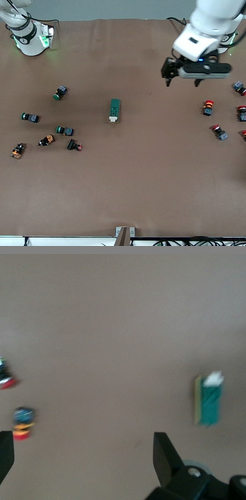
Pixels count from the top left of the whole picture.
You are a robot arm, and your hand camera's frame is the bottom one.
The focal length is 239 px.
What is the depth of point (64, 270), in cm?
59.6
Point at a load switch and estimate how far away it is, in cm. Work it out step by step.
Location: (208, 399)
Opposite edges: (204, 426), (209, 373)
Apparent size = sqrt((209 - 204)^2 + (426 - 373)^2) = 53 px
Physical size ≈ 13.8 cm
Distance from the camera = focal length * physical size / apparent size = 239 * 13.8 / 53 = 62.2 cm
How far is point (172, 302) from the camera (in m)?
0.614
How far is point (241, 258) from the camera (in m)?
0.619
